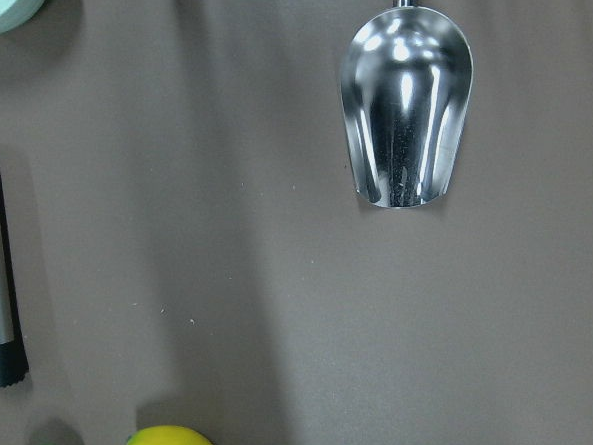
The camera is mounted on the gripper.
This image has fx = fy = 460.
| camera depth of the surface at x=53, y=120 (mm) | 394 |
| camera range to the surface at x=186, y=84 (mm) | 385 |
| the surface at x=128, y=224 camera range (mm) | 393 |
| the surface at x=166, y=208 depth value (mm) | 390 |
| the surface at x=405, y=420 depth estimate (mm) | 382 |
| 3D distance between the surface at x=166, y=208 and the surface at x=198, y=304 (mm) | 85 |
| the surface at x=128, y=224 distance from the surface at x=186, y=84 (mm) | 127 |
